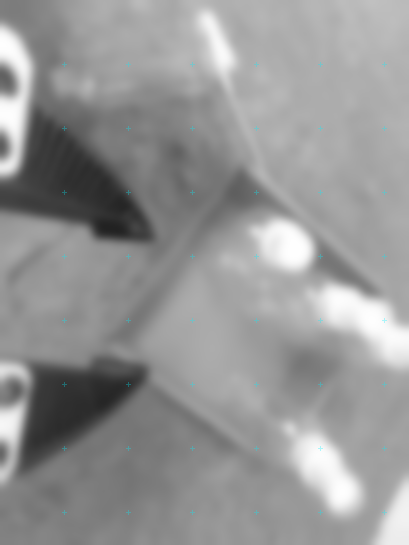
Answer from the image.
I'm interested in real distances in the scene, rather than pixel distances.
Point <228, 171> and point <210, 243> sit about six centimetres from each other.
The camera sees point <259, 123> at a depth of thirty-two centimetres.
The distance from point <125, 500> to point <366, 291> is twenty-five centimetres.
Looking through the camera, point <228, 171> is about thirty-one centimetres away.
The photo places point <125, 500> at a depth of thirty centimetres.
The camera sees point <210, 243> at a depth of thirty-one centimetres.
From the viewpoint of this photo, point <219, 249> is thirty-one centimetres away.
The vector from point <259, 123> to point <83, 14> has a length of fifteen centimetres.
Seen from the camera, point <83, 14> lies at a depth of twenty-seven centimetres.
